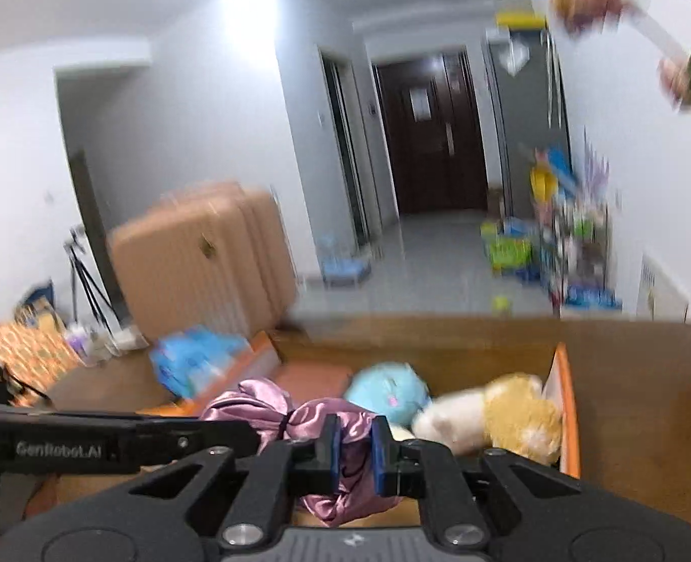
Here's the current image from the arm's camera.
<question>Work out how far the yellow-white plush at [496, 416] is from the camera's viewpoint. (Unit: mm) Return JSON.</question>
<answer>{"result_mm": 265}</answer>
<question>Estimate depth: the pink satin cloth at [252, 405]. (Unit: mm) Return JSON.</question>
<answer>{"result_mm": 154}</answer>
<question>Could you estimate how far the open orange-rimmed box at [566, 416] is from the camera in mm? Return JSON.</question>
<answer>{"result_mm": 227}</answer>
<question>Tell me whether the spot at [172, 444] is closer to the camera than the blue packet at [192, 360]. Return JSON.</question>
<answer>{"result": true}</answer>
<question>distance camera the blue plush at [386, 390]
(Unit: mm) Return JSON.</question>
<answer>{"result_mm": 348}</answer>
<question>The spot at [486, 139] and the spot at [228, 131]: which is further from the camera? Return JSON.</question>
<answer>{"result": "spot at [486, 139]"}</answer>
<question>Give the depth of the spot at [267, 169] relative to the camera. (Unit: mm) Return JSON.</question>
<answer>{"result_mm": 2793}</answer>
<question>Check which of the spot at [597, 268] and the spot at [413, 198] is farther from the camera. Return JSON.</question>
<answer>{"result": "spot at [413, 198]"}</answer>
